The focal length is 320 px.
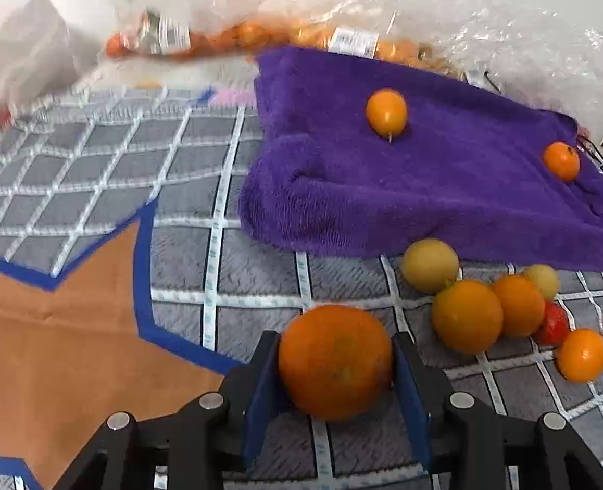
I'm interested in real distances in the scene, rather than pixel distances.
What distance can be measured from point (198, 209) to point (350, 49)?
293 millimetres

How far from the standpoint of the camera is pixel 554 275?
0.145 meters

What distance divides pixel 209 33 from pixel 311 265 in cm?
29.5

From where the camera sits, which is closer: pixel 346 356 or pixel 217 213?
pixel 346 356

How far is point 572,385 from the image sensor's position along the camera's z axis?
11.6 centimetres

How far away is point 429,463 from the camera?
5.8 cm

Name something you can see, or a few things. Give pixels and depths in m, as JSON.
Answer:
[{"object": "grey checked cover", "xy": [81, 168], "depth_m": 0.180}]

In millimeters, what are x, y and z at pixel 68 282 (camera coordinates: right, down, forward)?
(-114, 16, 124)

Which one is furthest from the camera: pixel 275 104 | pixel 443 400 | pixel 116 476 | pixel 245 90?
pixel 245 90

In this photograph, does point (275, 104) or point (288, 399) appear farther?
point (275, 104)

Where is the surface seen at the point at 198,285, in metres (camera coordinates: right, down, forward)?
(-0.045, 0.017, 0.133)

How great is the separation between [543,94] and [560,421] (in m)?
0.438

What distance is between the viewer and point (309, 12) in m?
0.331

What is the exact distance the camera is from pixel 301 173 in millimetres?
129

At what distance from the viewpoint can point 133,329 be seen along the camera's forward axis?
0.118m

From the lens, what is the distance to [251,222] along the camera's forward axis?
0.148 meters

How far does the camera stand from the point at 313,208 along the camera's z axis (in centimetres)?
13.1

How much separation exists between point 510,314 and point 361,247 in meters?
0.080
